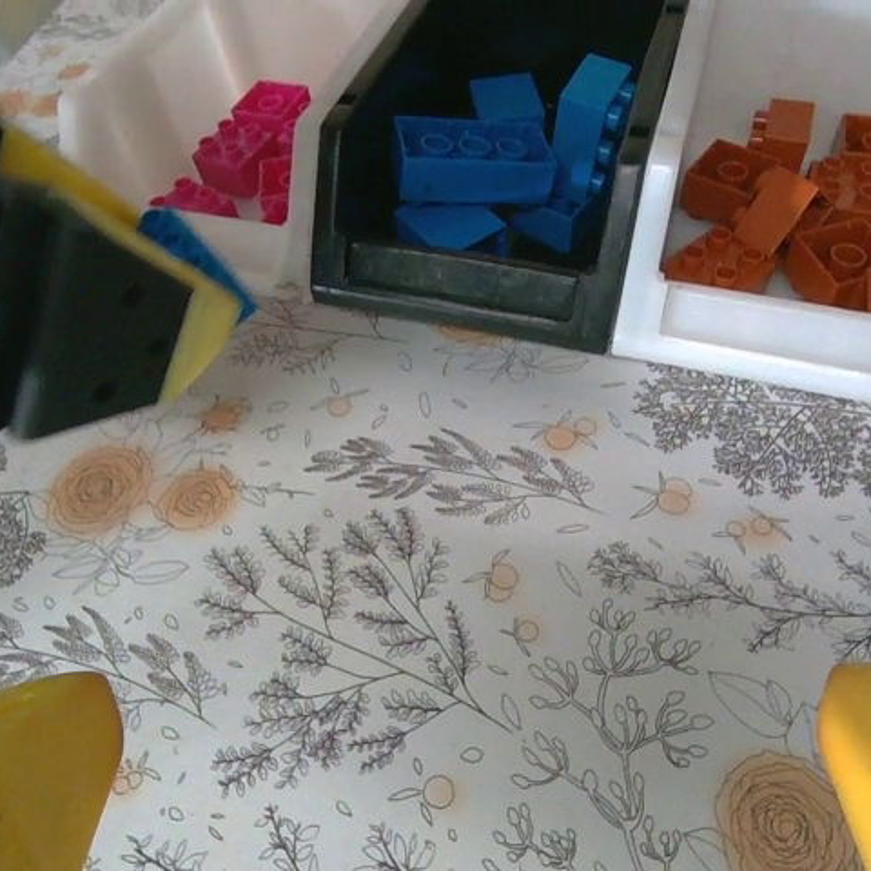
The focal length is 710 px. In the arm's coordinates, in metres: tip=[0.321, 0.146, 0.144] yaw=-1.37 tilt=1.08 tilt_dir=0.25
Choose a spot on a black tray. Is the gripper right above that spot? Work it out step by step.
Black tray: at (474, 302)
Spot straight below the gripper: (509, 839)
Error right in the image ≈ -0.003 m
Error up in the image ≈ 0.175 m
Image right, in the arm's axes = (cos(yaw), sin(yaw)) = (cos(-1.37), sin(-1.37)) = (0.199, -0.980)
Image up, in the arm's axes = (-sin(yaw), cos(yaw)) = (0.980, 0.199)
Move = error right × image right + error up × image up = -0.003 × (0.199, -0.980) + 0.175 × (0.980, 0.199) = (0.171, 0.038) m
Target = tip + move = (0.321, 0.146) + (0.171, 0.038) = (0.492, 0.184) m
Length of the move = √(0.171² + 0.038²) = 0.175 m
Lined up (within 0.02 m)? 0.175 ≥ 0.02, so no
